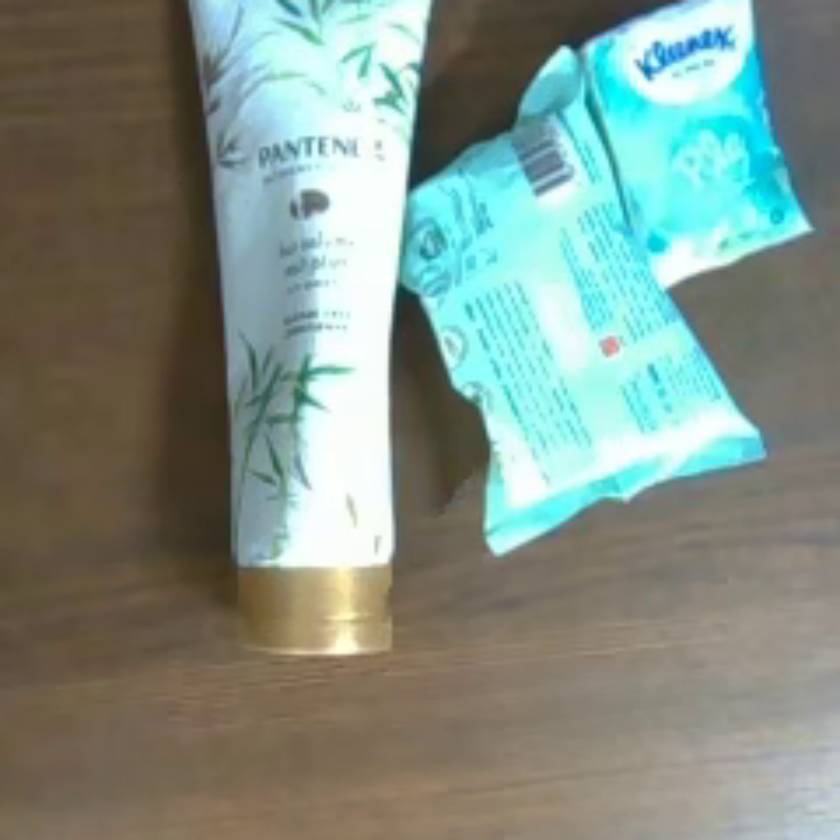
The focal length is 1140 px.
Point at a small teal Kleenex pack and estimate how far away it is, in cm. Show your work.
Position in the image: (680, 103)
Endpoints: (613, 159), (769, 120)
Span in the image = √((769 - 613)² + (159 - 120)²) = 161 px
Actual span ≈ 4.6 cm
Depth = focal length × actual span / span in the image = 1140 × 4.6 / 161 = 32.6 cm
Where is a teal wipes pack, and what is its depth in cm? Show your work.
Position in the image: (579, 365)
Endpoints: (466, 151), (627, 496)
Span in the image = √((627 - 466)² + (496 - 151)²) = 381 px
Actual span ≈ 11.2 cm
Depth = focal length × actual span / span in the image = 1140 × 11.2 / 381 = 33.5 cm
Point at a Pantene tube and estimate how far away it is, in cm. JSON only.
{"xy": [306, 12], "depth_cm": 32.7}
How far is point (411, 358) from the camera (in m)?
0.37
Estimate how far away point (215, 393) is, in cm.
36.7
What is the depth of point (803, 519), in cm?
37.5
